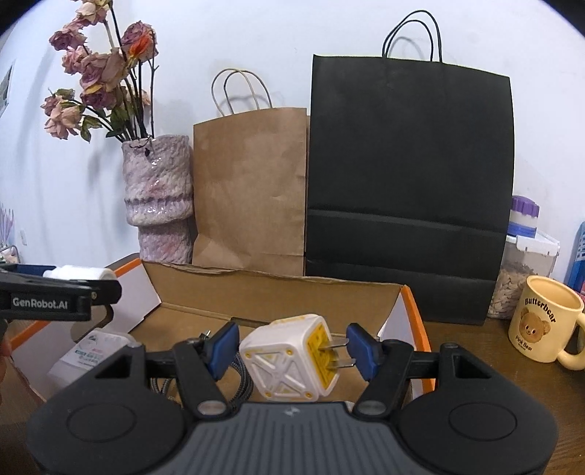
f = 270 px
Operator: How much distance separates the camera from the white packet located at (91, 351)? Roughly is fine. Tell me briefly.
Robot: Maybe 0.18 m.
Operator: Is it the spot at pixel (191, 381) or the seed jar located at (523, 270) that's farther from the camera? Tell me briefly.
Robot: I'd go with the seed jar located at (523, 270).
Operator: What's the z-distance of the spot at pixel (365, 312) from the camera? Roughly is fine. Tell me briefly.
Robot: Estimated at 0.27 m.
